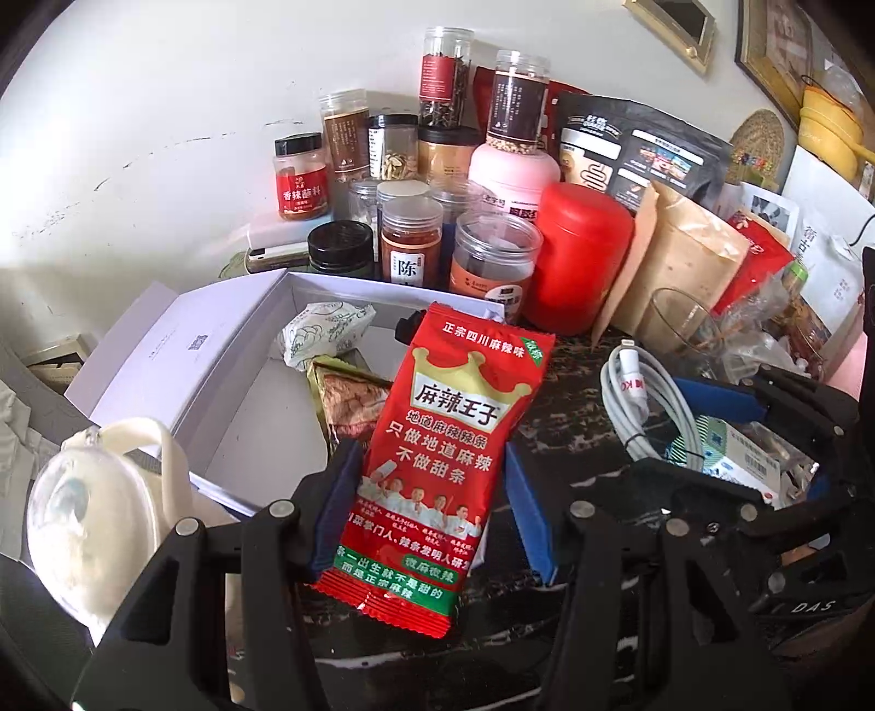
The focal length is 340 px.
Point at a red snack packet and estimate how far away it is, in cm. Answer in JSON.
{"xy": [443, 454], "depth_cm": 10.8}
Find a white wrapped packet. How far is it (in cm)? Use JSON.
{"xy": [326, 333], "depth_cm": 28.2}
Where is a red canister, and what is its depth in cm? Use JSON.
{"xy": [583, 257], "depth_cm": 32.8}
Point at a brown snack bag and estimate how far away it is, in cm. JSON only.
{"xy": [353, 402], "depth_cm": 25.3}
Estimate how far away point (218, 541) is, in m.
0.062
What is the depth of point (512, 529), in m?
0.250
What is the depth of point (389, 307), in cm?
37.1
